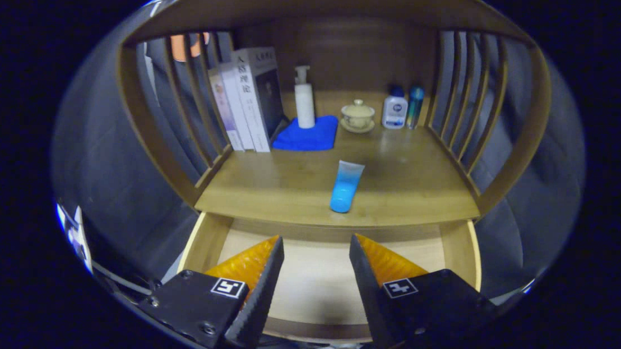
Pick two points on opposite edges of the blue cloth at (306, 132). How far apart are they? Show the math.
True size: about 13.3 cm
Edge pixels: (278, 134), (335, 132)
Apparent size = sqrt((335 - 278)^2 + (134 - 132)^2) = 57 px
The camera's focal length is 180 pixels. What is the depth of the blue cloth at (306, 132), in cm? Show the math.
Distance = focal length * true size / apparent size = 180 * 13.3 / 57 = 42.0 cm
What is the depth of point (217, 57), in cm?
26.0
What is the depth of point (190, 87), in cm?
24.0
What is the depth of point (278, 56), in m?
0.353
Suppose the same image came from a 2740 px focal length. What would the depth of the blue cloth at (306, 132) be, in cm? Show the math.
Distance = focal length * true size / apparent size = 2740 * 13.3 / 57 = 639.3 cm
